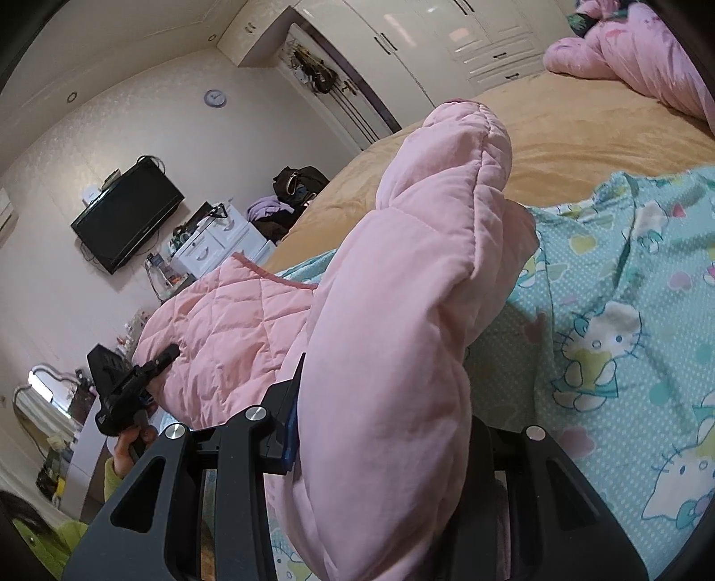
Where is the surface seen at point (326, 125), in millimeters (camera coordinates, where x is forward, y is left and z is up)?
(2946, 372, 2090)

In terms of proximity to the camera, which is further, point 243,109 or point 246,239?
point 243,109

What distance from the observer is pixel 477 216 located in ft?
0.217

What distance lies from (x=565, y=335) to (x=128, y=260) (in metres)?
2.067

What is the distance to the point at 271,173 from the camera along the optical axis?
2328mm

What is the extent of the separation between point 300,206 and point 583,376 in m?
2.032

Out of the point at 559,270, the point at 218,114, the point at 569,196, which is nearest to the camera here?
the point at 559,270

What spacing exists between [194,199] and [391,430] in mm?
2272

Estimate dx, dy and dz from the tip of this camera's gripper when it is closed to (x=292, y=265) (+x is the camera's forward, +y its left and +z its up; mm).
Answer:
(630, 182, 116)

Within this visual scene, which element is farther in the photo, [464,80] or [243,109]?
[243,109]

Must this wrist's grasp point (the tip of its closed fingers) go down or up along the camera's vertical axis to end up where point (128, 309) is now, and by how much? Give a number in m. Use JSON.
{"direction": "down", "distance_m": 0.068}

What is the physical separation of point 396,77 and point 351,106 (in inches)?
32.14

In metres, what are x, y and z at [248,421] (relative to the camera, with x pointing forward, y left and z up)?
(0.072, 0.033, -0.039)

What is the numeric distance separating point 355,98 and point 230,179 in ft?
5.191

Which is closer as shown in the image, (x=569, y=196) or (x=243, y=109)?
(x=569, y=196)

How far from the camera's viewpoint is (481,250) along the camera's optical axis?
6.1 centimetres

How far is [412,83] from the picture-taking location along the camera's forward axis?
1847 millimetres

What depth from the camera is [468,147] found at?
0.263ft

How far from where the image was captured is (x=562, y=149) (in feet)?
1.081

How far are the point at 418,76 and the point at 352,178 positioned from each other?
1597 mm

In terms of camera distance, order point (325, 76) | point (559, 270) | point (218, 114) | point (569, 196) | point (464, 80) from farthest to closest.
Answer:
point (325, 76)
point (218, 114)
point (464, 80)
point (569, 196)
point (559, 270)

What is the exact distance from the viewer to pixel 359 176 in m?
1.087

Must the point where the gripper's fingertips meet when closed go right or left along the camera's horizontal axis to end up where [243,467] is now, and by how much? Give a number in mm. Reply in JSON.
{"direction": "left", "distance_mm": 29}

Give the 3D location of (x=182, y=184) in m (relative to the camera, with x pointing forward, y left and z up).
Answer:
(1.700, 1.361, 0.847)

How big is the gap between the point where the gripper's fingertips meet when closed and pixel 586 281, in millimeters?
188

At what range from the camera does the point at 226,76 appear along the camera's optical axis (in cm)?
198.9

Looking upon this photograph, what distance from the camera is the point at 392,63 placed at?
5.715ft
